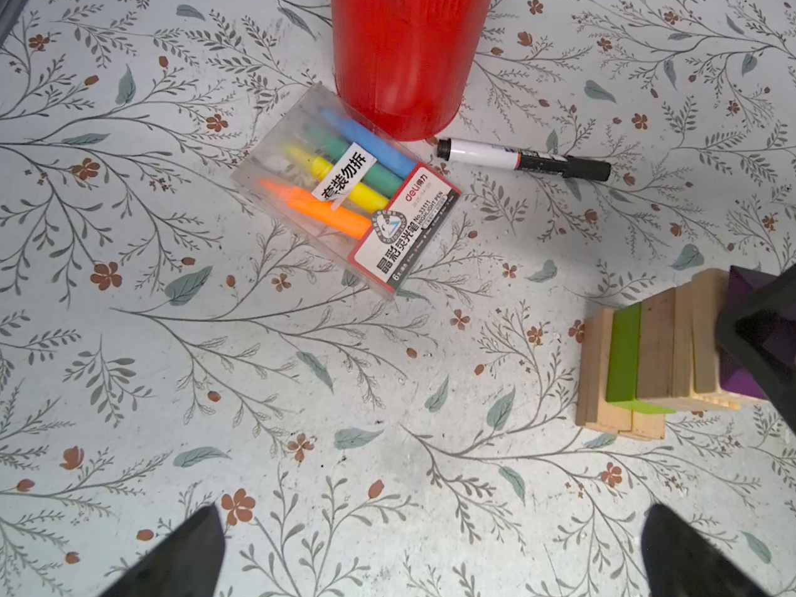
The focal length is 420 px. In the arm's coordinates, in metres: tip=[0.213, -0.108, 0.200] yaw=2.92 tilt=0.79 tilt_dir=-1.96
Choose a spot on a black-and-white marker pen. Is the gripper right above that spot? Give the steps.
Black-and-white marker pen: at (458, 151)
Going straight down, the gripper lands at: (379, 470)
Gap right in the image ≈ 0.053 m
Gap up in the image ≈ 0.218 m
Image right, in the arm's axes = (cos(yaw), sin(yaw)) = (cos(2.92), sin(2.92)) = (-0.976, 0.220)
Image up, in the arm's axes = (-sin(yaw), cos(yaw)) = (-0.220, -0.976)
Move = gap right · image right + gap up · image up = 0.053 · (-0.976, 0.220) + 0.218 · (-0.220, -0.976) = (-0.100, -0.201) m
New position = tip + move = (0.213, -0.108) + (-0.100, -0.201) = (0.113, -0.309) m
Length of the move = √((-0.100)² + (-0.201)²) = 0.225 m
Lined up (within 0.02 m)? 0.225 ≥ 0.02, so no
